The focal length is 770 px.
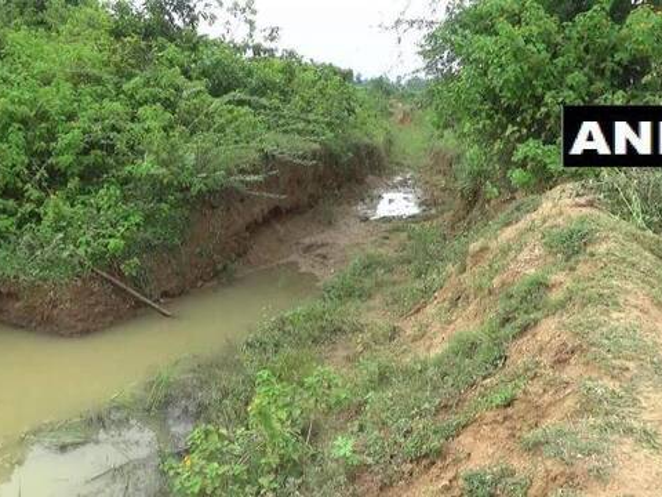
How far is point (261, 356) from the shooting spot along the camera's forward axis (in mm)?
6719

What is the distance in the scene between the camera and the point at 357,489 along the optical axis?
4408 mm

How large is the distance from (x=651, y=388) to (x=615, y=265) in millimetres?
1222

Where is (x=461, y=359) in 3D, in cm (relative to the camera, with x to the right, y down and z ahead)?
(86, 73, 508)

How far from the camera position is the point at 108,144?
8671 mm

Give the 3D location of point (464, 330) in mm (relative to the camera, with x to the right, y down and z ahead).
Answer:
(961, 593, 5550)

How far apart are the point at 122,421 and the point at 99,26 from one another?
7008mm

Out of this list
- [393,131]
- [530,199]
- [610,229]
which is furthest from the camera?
[393,131]

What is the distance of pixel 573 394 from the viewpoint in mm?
3951

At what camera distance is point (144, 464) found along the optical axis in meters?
5.44

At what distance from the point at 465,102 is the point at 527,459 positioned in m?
4.90

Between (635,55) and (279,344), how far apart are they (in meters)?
4.18

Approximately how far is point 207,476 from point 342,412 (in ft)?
3.86

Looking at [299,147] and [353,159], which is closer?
[299,147]

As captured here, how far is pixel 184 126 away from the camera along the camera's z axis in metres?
9.49

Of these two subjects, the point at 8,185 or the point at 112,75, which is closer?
the point at 8,185

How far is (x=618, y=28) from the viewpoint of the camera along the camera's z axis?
7.08 metres

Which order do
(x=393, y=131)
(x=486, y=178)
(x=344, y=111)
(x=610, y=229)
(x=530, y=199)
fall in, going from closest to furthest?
(x=610, y=229) < (x=530, y=199) < (x=486, y=178) < (x=344, y=111) < (x=393, y=131)

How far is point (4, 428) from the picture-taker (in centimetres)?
591

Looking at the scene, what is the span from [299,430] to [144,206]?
4.03 meters

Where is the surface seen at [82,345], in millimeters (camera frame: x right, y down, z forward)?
(-2340, 914, 7293)

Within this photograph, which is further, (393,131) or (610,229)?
(393,131)

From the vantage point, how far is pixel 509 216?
7.00 metres
